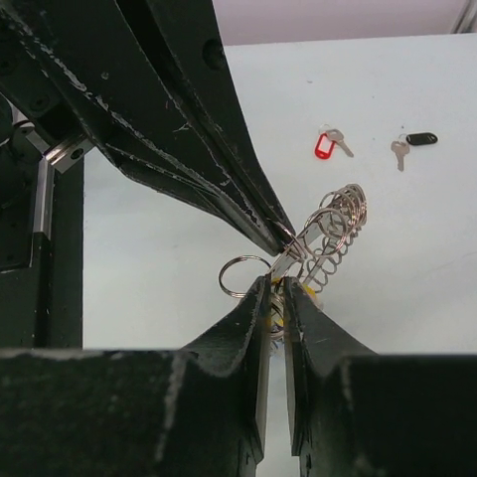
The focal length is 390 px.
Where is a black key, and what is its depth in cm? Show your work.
Position in the image: (419, 137)
Edges: (405, 139), (437, 139)
Size in pixels = 437 - 405 = 32 px
Physical size ≈ 4.7 cm
Depth = focal length · physical size / size in pixels = 390 · 4.7 / 32 = 57.3 cm
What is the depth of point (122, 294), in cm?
39.2
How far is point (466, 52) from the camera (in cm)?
68.1
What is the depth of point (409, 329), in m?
0.403
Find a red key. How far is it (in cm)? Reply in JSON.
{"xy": [325, 146], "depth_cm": 52.4}
